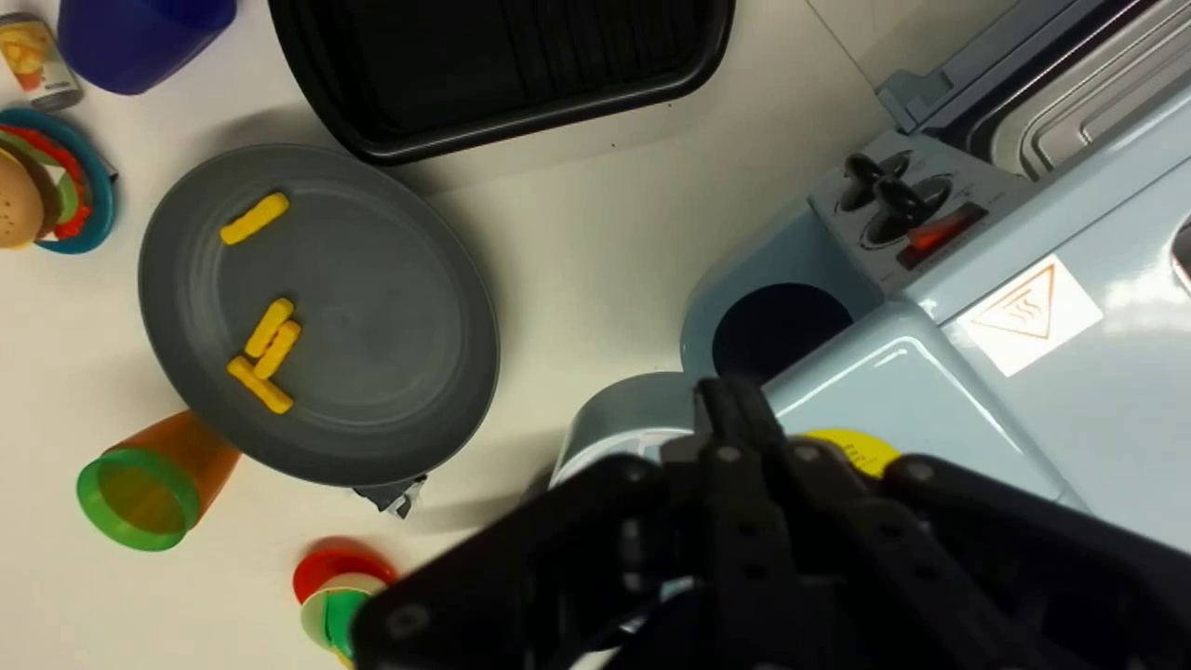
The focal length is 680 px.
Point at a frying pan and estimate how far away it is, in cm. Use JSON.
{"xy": [349, 307], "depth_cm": 48.3}
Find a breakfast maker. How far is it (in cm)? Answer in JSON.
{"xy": [940, 381], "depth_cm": 24.0}
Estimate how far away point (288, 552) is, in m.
0.595
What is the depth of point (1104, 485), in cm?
25.4
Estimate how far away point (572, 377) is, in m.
0.492
